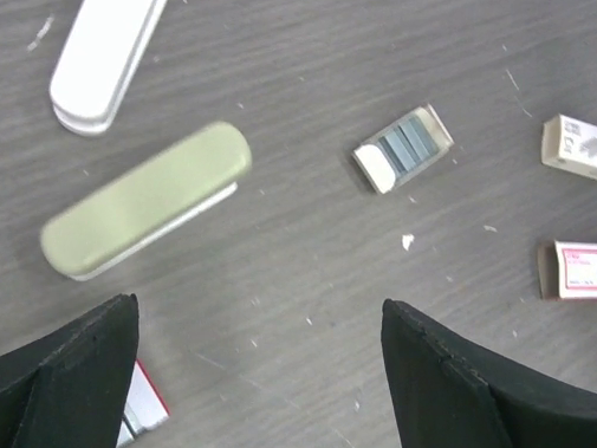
Is the spot at (336,95) less than 20 centimetres away from where the picture was taken? Answer: nope
How do the spot at (175,259) and the spot at (534,171) compare, which is closer to the camera? Answer: the spot at (175,259)
The spot at (426,242) — depth? Measure in cm. Roughly is fine. Don't use digits. Answer: thirty-three centimetres
Find the distance between the spot at (413,137) and the spot at (534,171). Measure in cm. Roughly is fine. Don't use digits. Answer: eleven centimetres
camera to the spot at (413,137) distance pls
Measure in cm. Roughly is fine. Don't use digits. Answer: thirty-three centimetres
Please tell me the depth of the spot at (286,127) as seen from the camera. Measure in cm. Roughly is fine. Don't use digits. Answer: thirty-one centimetres
Work out how far the spot at (233,102) is from the camera's viewpoint. Measure in cm. Roughly is fine. Don't use digits. Answer: thirty centimetres
The spot at (286,127) is how far from the spot at (336,95)? Measure in cm. Roughly is fine. Don't use digits. Answer: four centimetres
